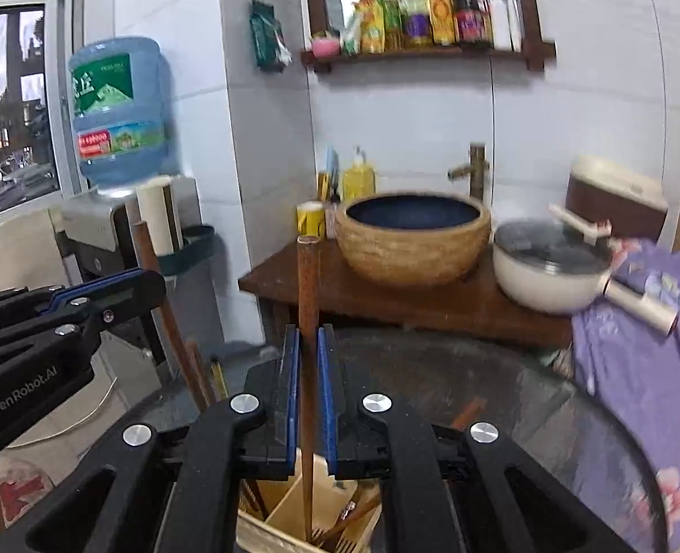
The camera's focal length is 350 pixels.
### Is the spot at (560, 381) more distant from the camera than 190 mm? (Y/N)
Y

### From this vantage point, how far off is the spot at (462, 443)? No need to be exact.
about 70 mm

### What distance is the spot at (464, 252) from the camera at? No need to be exact.
about 706 mm

### How far is the spot at (98, 98) from me, looking through this camera? No need to be exact.
about 599 mm

